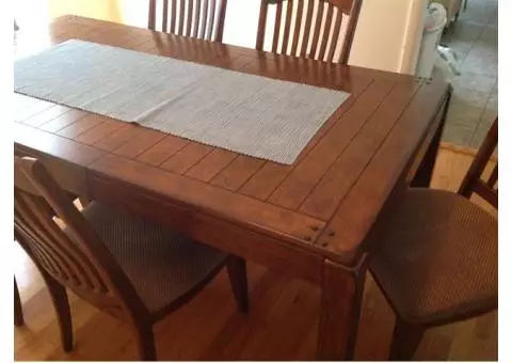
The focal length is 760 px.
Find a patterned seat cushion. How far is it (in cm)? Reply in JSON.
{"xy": [153, 255], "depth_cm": 209.6}
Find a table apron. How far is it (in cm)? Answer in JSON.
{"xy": [207, 229], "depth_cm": 178.0}
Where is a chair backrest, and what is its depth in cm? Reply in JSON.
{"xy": [69, 243], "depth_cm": 180.1}
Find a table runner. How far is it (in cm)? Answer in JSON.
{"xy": [180, 97], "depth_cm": 218.2}
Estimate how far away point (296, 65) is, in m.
2.41
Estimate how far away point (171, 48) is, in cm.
255.6
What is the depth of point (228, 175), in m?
1.83
